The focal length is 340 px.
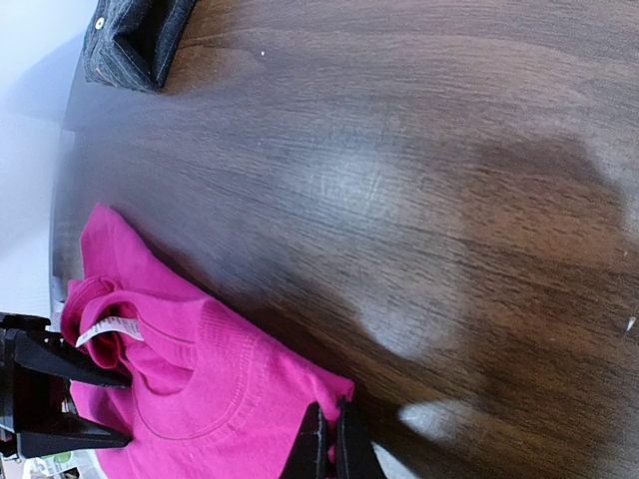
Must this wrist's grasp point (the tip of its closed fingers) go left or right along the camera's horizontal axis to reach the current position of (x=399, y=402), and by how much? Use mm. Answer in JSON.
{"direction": "right", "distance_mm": 20}

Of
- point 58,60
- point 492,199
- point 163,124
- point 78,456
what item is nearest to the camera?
point 492,199

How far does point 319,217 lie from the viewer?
103mm

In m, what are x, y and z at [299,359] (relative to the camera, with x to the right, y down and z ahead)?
(-0.008, 0.037, 0.098)

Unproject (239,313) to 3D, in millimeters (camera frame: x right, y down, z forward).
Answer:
(-33, 30, 128)

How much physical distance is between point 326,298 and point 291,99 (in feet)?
0.225

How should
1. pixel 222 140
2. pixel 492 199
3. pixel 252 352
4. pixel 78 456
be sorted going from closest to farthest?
pixel 492 199, pixel 252 352, pixel 222 140, pixel 78 456

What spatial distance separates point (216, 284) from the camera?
0.137m

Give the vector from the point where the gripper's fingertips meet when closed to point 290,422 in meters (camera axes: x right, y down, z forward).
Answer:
(-0.013, 0.004, 0.004)

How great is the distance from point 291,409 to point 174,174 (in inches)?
5.03

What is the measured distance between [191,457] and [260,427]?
0.056m

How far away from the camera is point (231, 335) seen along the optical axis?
0.107 m

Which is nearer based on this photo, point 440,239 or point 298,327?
point 440,239

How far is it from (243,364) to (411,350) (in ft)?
0.180

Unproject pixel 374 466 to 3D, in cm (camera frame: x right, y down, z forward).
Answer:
(1.1, 4.8, 5.9)

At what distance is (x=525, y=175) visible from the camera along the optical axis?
0.220 ft

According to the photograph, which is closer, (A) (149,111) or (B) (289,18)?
(B) (289,18)

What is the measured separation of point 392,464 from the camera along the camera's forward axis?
86mm

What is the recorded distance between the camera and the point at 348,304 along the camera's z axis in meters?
0.097

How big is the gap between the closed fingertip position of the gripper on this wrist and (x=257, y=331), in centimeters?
3.7

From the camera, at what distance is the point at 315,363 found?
0.104 metres

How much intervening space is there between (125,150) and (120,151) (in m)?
0.013

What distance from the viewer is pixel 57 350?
15.6cm

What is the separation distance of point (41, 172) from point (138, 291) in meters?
0.366

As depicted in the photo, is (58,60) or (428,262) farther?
(58,60)

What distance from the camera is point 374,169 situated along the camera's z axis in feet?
0.301

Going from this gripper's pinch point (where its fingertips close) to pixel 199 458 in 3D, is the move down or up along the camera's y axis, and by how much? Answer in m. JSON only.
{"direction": "down", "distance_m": 0.042}
